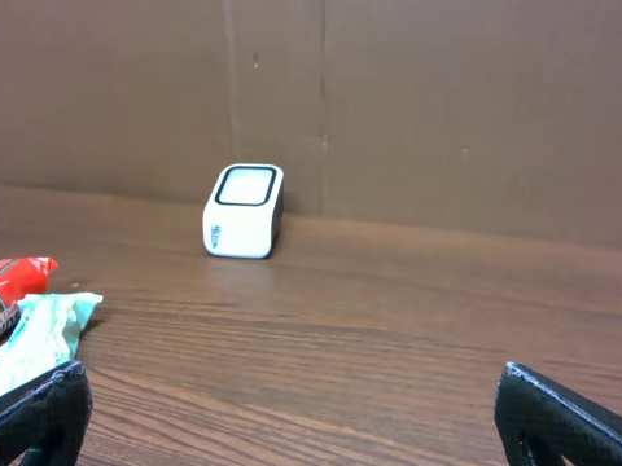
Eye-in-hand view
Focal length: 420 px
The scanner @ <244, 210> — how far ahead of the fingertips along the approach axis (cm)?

about 41.3cm

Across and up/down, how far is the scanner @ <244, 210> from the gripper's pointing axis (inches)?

left 2.4in, down 4.8in

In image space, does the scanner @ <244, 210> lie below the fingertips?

no

